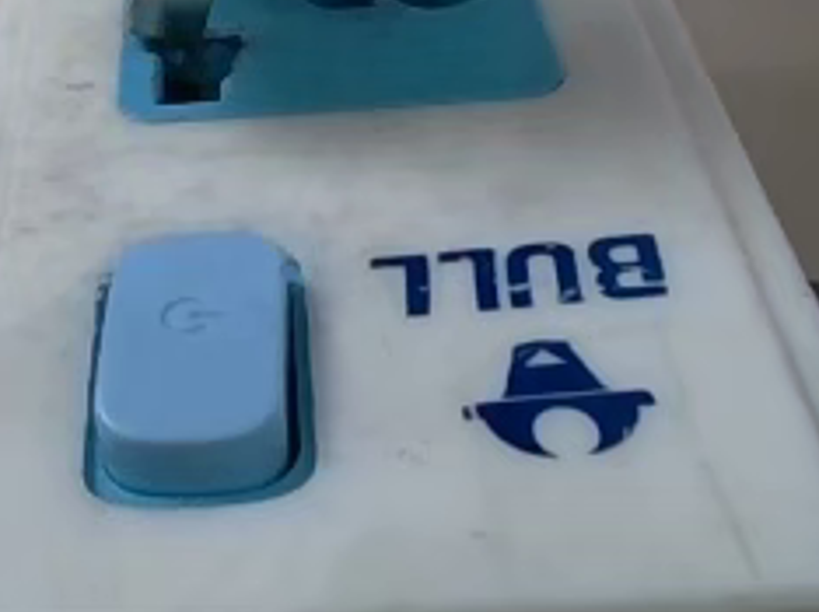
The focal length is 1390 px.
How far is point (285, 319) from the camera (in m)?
0.074
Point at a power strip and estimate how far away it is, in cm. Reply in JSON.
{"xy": [593, 557], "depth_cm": 6.5}
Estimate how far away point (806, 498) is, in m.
0.067
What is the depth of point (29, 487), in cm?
7.0
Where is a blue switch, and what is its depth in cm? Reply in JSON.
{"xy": [197, 365], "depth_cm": 7.1}
